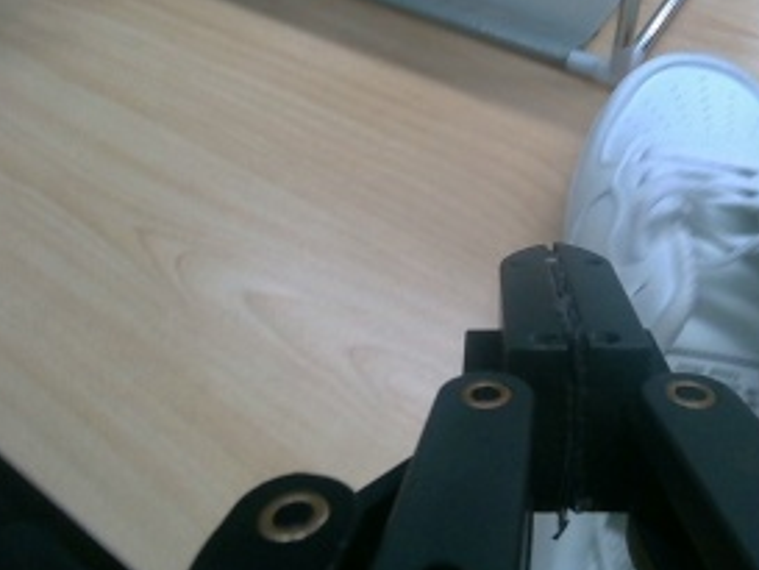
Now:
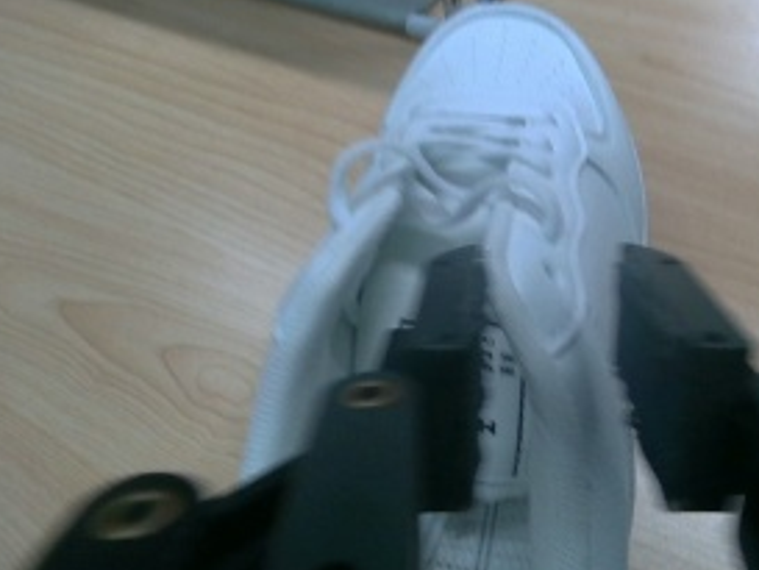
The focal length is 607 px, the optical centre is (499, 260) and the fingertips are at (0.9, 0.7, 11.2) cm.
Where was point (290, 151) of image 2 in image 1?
[459, 169]
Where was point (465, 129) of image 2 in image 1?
[705, 176]
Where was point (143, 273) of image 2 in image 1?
[323, 274]
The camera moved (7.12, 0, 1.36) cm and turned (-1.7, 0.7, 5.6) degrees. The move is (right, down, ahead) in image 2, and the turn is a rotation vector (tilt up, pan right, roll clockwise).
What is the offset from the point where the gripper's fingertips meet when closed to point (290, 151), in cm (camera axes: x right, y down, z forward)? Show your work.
Same point in image 1: (459, 169)
Lens distortion: small
With the camera's turn undone = (459, 169) rotated by (1.7, -0.7, -5.6) degrees = (442, 155)
Shift in x = 442 - 290 = 152 px
Pixels from centre = 442 - 499 = -57 px
Depth = (focal length × move right - pixels from centre × move ahead) / shift = (607 × 7.12 - (-57) × 1.36) / 152 = (4321.84 - (-77.52)) / 152 = 4399.36 / 152 = 28.9 cm
Right of the camera = (x - centre x) × depth / focal length = (290 - 499) × 28.9 / 607 = -10.0 cm
Down from the camera = (y - centre y) × depth / focal length = (151 - 260) × 28.9 / 607 = -5.2 cm
From the fingertips = (right, down, depth) - fingertips = (-10.0, -5.2, 28.9) - (0.9, 0.7, 11.2) = (-10.9, -5.9, 17.7) cm
If I closed now, would that point be between the fingertips? no
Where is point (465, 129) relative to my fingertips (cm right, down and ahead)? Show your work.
Same point in image 1: (705, 176)
Lens distortion: small
With the camera's turn undone = (705, 176) rotated by (1.7, -0.7, -5.6) degrees = (688, 139)
Shift in x = 688 - 465 = 223 px
Pixels from centre = 688 - 499 = 189 px
Depth = (focal length × move right - pixels from centre × move ahead) / shift = (607 × 7.12 - 189 × 1.36) / 223 = (4321.84 - 257.04) / 223 = 4064.8 / 223 = 18.2 cm
Right of the camera = (x - centre x) × depth / focal length = (465 - 499) × 18.2 / 607 = -1.0 cm
Down from the camera = (y - centre y) × depth / focal length = (129 - 260) × 18.2 / 607 = -3.9 cm
From the fingertips = (right, down, depth) - fingertips = (-1.0, -3.9, 18.2) - (0.9, 0.7, 11.2) = (-1.9, -4.6, 7.0) cm
If I closed now, would that point be between the fingertips? no
